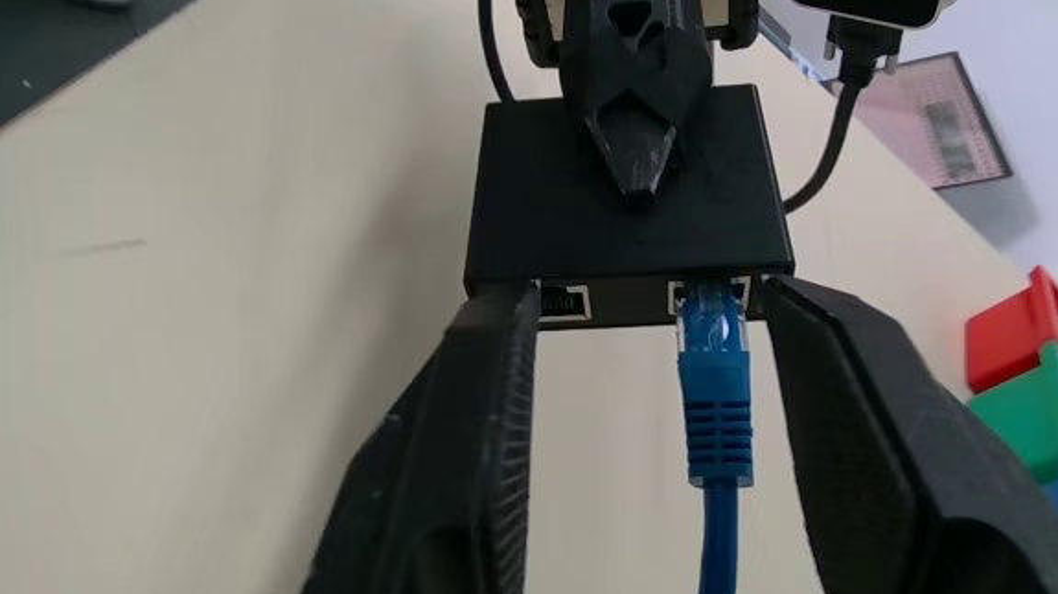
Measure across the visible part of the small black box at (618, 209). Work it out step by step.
Physical size ≈ 5.2 cm
Edges: (471, 220), (779, 199)
Size in pixels = √((779 - 471)² + (220 - 199)²) = 309 px
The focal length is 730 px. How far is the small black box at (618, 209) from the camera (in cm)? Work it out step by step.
Distance from the camera = focal length × physical size / size in pixels = 730 × 5.2 / 309 = 12.3 cm
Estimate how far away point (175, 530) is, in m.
0.180
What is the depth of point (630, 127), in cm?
12.2
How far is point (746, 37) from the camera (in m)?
0.179
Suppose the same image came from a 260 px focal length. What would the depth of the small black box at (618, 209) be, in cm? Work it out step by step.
Distance from the camera = focal length × physical size / size in pixels = 260 × 5.2 / 309 = 4.4 cm
